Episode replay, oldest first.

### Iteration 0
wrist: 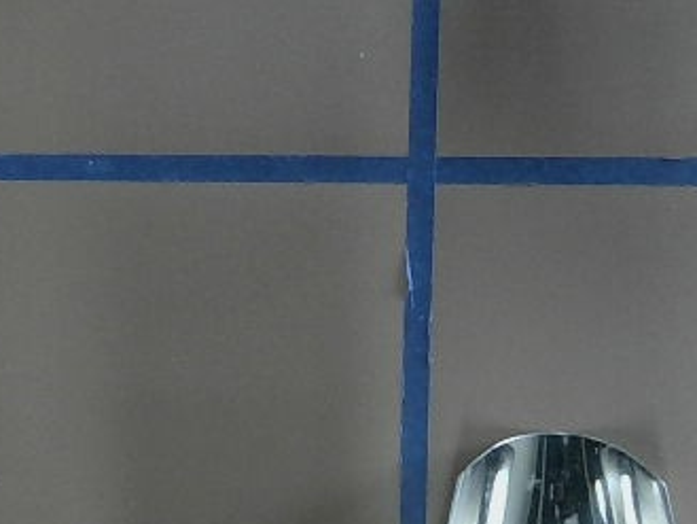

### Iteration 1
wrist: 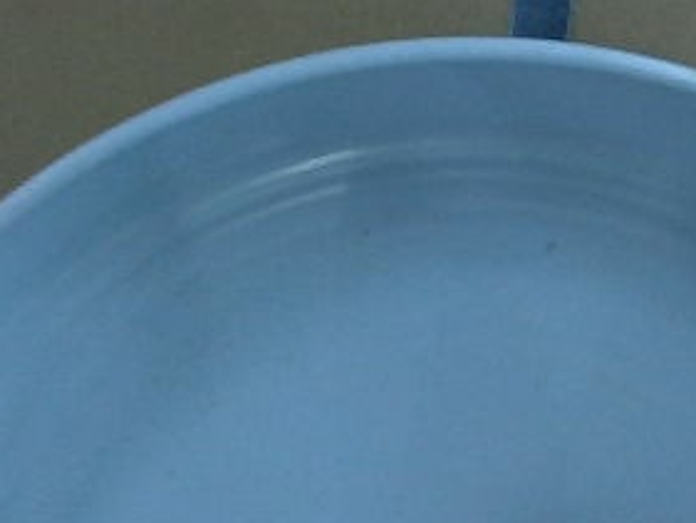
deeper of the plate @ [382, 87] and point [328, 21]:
point [328, 21]
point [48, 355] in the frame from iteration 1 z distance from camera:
16.7 cm
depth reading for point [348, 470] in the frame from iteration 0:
35.3 cm
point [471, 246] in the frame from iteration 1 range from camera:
16.9 cm
